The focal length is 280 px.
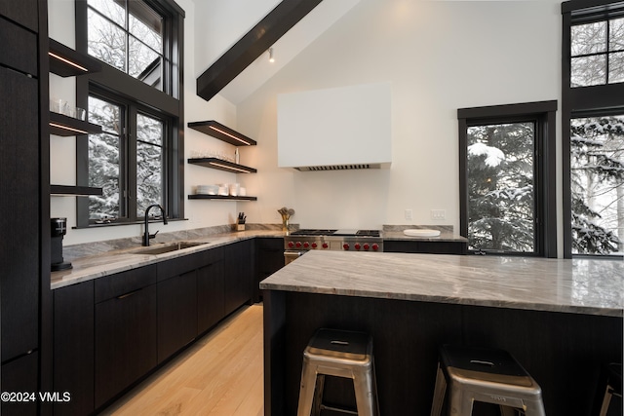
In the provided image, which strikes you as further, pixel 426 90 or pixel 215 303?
pixel 426 90

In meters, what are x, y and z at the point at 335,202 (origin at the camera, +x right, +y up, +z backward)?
(0.32, 0.08, -3.75)

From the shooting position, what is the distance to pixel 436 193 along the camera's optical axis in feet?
11.2

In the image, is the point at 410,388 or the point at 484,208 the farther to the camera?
the point at 484,208

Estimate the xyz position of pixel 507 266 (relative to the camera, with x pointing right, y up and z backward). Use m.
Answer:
(1.04, -0.31, -1.48)

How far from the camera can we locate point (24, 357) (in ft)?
3.87

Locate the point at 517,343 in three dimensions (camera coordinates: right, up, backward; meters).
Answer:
(0.88, -0.58, -1.19)

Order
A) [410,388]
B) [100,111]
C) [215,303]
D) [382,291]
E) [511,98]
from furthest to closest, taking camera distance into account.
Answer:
[511,98]
[215,303]
[100,111]
[410,388]
[382,291]

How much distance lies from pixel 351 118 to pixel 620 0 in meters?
2.92

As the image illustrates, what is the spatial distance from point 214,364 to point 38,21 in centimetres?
226

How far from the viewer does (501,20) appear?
319 centimetres

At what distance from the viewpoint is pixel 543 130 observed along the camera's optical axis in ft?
10.3

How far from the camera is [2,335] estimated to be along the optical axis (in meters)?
1.11

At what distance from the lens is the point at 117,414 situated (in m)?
1.63

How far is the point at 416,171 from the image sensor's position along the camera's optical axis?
347 centimetres

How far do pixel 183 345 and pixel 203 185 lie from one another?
1681 millimetres

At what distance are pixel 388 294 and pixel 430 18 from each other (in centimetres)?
370

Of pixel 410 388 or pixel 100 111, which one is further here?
pixel 100 111

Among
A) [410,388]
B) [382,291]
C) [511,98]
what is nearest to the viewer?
[382,291]

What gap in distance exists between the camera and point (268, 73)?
3855 mm

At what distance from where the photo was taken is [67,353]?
1371 mm

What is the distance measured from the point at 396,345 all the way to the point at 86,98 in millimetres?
2553

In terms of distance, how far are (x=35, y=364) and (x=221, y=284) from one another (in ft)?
5.05
